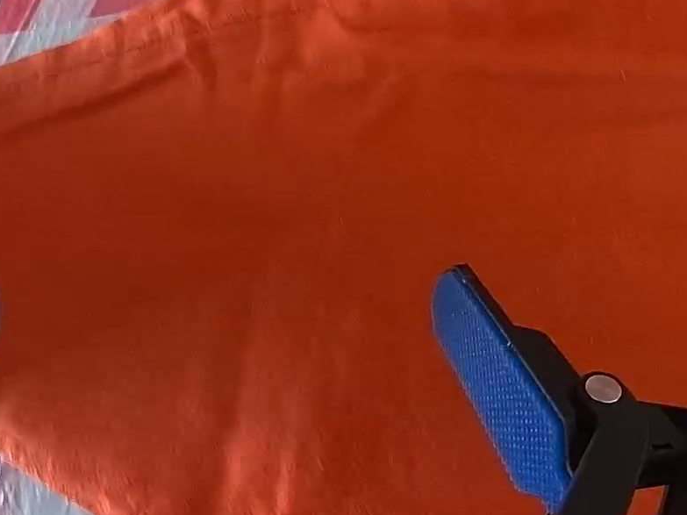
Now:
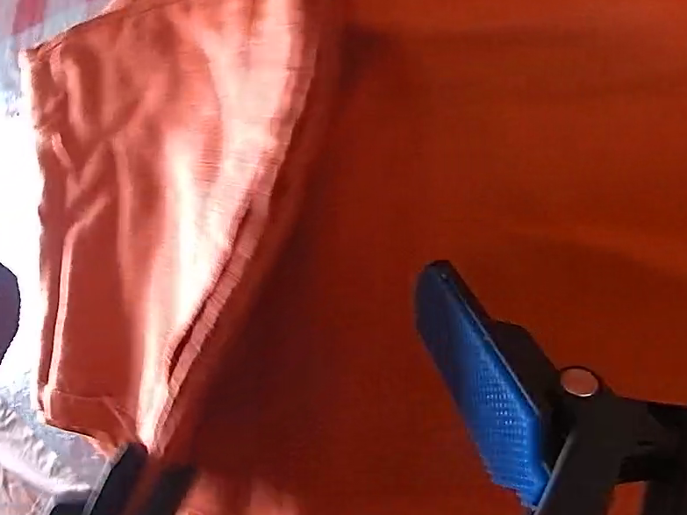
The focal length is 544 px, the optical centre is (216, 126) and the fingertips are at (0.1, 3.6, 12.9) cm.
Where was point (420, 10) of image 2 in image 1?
[450, 59]
